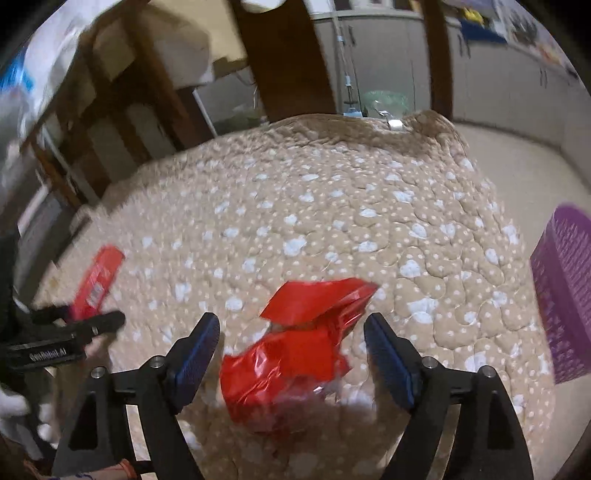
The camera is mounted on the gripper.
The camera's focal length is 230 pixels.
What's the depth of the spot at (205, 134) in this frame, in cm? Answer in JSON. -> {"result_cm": 32.4}
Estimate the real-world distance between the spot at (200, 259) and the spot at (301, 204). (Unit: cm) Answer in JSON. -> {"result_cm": 9.8}
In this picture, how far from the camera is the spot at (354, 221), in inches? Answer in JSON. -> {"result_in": 6.3}
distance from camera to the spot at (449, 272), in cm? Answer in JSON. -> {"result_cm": 11.5}
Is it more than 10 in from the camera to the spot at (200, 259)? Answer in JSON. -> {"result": false}
